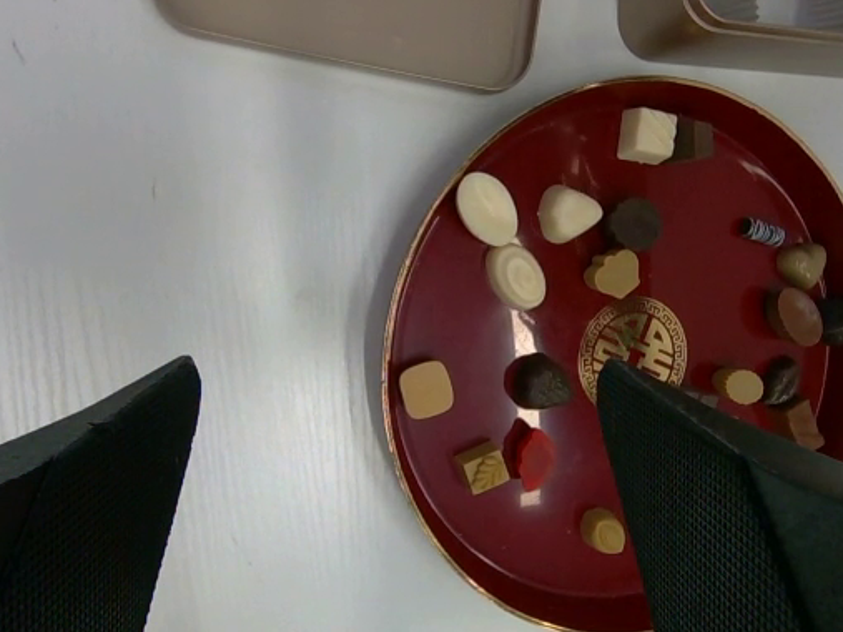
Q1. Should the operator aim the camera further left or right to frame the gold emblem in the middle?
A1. right

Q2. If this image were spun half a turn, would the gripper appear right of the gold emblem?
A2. yes

